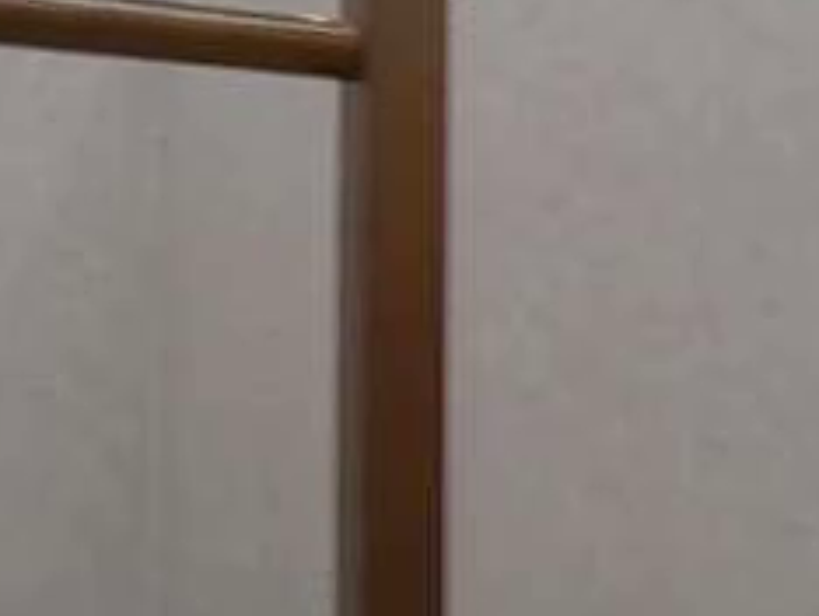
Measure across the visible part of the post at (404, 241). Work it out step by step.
Actual span: about 3.9 cm
Endpoints: (339, 241), (441, 241)
Span in pixels = 441 - 339 = 102 px
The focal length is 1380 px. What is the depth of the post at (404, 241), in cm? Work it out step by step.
Distance = focal length * actual span / span in pixels = 1380 * 3.9 / 102 = 52.8 cm
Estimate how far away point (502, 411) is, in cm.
154.6
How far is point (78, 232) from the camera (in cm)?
210.8
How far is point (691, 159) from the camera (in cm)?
136.4
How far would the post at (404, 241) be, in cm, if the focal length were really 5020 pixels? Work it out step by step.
Distance = focal length * actual span / span in pixels = 5020 * 3.9 / 102 = 191.9 cm
